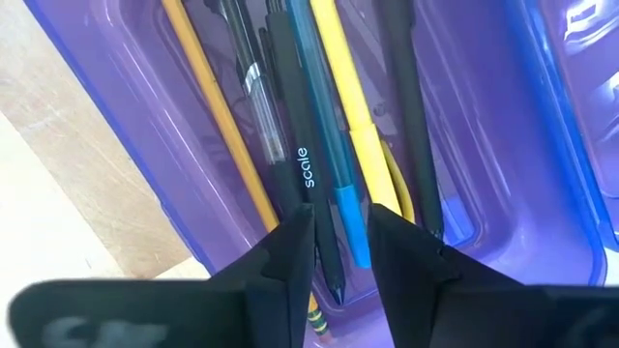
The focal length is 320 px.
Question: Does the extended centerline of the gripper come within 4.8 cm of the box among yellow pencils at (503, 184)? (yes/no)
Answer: no

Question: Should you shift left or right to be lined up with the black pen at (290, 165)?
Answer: left

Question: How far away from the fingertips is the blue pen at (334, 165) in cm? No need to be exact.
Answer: 4 cm

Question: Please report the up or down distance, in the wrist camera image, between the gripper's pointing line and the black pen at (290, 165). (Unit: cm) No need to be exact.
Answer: up: 1 cm

